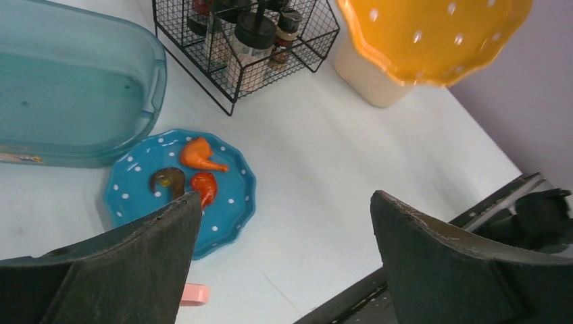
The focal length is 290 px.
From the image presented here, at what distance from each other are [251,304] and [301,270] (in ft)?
0.273

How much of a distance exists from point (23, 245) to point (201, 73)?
36.8 cm

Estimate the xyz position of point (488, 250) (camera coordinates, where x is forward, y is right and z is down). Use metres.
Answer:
(0.072, 0.050, 0.022)

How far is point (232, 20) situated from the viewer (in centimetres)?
45.1

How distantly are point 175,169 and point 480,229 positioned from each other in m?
0.556

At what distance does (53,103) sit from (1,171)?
0.391ft

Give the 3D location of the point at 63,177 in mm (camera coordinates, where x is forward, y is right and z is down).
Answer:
(380, -298, 20)

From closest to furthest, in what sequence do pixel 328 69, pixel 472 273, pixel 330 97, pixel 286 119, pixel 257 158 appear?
pixel 472 273 → pixel 257 158 → pixel 286 119 → pixel 330 97 → pixel 328 69

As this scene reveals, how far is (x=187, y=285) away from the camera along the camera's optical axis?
0.272 metres

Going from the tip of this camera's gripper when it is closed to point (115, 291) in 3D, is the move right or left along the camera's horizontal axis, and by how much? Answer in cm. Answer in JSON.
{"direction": "left", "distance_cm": 4.4}

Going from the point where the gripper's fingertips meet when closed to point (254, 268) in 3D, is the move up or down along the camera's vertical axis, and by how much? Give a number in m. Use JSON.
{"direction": "down", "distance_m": 0.126}

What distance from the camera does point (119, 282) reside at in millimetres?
77

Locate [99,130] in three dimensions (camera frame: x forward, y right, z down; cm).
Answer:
(42.8, -28.1, -4.7)

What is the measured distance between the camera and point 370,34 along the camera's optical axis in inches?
10.95

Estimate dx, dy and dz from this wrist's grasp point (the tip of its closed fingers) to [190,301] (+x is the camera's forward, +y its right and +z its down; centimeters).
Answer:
(12.5, -9.2, 11.3)

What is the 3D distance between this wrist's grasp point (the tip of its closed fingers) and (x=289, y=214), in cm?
31.1

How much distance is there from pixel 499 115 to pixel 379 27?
2.187 feet

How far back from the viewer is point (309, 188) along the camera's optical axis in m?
0.490

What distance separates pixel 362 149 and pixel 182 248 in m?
0.498

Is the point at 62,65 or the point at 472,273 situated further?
the point at 62,65

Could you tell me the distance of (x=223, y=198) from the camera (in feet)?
1.389

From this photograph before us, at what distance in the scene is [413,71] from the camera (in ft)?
0.960

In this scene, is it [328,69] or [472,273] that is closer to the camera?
[472,273]

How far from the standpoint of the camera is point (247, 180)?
443 millimetres

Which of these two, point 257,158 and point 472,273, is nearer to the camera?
point 472,273

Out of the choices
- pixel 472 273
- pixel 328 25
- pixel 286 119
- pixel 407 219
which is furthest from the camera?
pixel 328 25

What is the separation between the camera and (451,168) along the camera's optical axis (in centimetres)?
63.2
